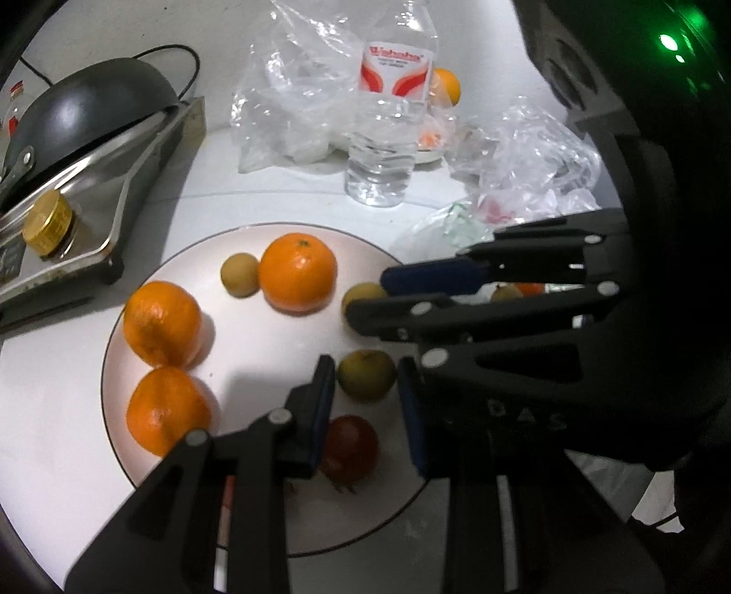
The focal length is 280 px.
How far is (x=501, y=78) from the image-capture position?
46.6 cm

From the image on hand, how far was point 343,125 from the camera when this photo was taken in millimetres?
250

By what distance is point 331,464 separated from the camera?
90 mm

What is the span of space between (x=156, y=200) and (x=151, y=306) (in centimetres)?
22.2

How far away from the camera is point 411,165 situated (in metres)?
0.244

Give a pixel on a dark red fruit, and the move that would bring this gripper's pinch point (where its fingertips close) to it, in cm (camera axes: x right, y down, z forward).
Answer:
(349, 448), offset (-0.5, 2.2, -3.7)

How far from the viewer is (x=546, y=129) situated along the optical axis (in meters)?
0.201

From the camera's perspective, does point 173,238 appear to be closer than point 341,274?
No

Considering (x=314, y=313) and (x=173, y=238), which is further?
(x=173, y=238)

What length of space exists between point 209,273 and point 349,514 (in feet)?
0.488

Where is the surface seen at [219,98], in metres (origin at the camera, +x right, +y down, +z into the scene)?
(-0.264, -0.361, 0.369)

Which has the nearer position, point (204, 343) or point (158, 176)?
point (204, 343)

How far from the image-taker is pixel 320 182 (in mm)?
282

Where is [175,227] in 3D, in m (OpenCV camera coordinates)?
(-0.171, -0.062, 0.208)

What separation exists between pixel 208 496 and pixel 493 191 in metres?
0.285

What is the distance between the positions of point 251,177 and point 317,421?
0.942 feet

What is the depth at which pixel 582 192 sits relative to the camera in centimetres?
21.3

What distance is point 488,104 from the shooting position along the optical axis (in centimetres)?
52.3
